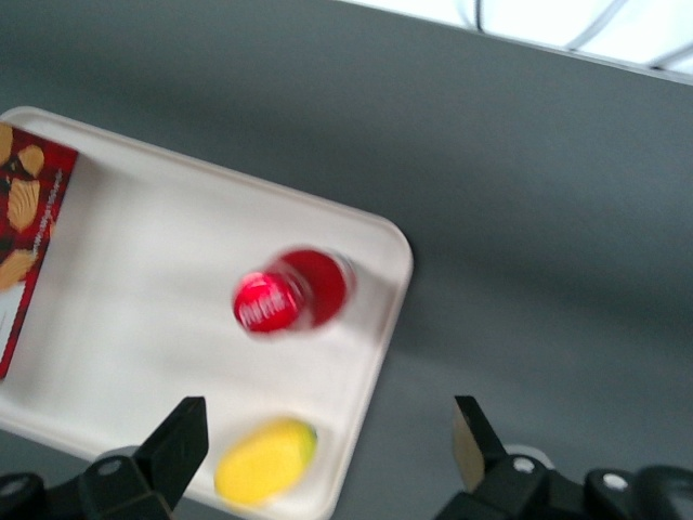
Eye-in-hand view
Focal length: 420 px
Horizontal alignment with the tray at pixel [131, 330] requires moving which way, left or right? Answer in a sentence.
Relative to the gripper, the tray at pixel [131, 330] is on the left.
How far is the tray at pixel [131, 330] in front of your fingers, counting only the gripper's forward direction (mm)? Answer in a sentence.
Measured along the approach axis, the fingertips are short of the tray at pixel [131, 330] by 202 millimeters.
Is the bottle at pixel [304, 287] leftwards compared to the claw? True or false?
true
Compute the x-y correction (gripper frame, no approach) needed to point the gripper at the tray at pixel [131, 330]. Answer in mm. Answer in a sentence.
It's 183 millimeters to the left and 34 millimeters down in the gripper's frame.
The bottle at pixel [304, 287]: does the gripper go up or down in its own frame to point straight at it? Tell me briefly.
It's up.
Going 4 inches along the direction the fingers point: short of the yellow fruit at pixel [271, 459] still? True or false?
true
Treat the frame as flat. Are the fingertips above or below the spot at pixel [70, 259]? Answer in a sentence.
In the frame, the fingertips are below the spot at pixel [70, 259].
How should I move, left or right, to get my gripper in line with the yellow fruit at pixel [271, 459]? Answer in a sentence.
Relative to the end effector, the yellow fruit at pixel [271, 459] falls on the left.
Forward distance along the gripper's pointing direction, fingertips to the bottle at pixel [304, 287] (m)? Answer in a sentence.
Ignoring sideways offset, the bottle at pixel [304, 287] is ahead of the fingertips along the gripper's axis by 0.042 meters.
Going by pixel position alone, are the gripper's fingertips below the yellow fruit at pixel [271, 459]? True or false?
False.
